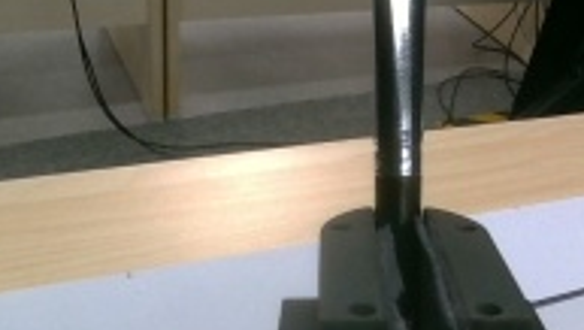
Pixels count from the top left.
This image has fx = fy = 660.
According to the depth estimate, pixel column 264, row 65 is 1.8m from the camera.
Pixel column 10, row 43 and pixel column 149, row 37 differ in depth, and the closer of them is pixel column 149, row 37.
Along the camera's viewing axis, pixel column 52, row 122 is 1.6m out.
